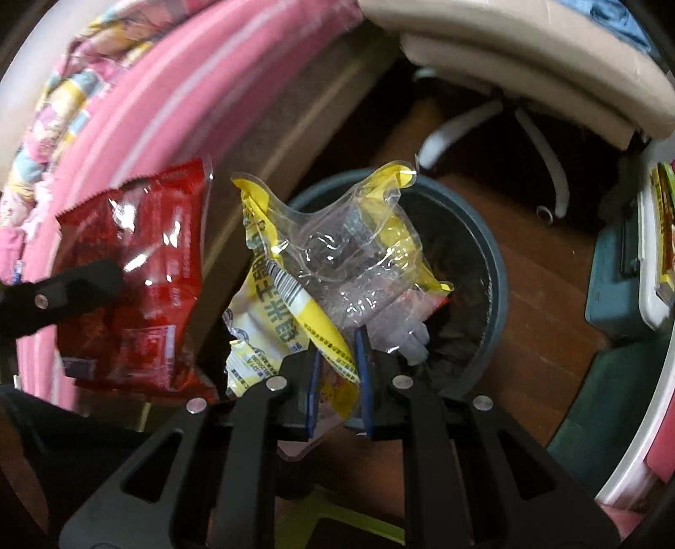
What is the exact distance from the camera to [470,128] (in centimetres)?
45.7

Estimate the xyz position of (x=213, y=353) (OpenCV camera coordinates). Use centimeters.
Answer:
(-25.1, 16.3, 46.3)

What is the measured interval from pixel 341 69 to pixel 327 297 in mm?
491

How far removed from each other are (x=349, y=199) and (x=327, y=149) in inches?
21.20

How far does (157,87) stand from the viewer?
0.20 m

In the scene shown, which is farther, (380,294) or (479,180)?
(479,180)

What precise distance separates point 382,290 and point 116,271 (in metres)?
0.11

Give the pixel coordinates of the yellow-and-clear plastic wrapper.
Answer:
(338, 262)

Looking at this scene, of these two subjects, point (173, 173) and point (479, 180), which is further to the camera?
point (479, 180)

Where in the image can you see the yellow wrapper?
(291, 313)

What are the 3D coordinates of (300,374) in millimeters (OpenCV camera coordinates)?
(-13, 34, 82)

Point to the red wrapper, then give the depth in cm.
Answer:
(139, 270), 8.0 cm

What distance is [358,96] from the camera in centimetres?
46.9

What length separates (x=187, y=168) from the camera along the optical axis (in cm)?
10.1

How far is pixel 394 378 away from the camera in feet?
0.25

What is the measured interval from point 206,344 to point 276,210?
40.9 centimetres

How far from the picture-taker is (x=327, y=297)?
0.11 meters

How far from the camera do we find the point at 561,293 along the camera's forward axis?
16.95 inches

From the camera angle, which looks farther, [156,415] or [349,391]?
[156,415]

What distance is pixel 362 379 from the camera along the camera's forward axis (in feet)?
0.26
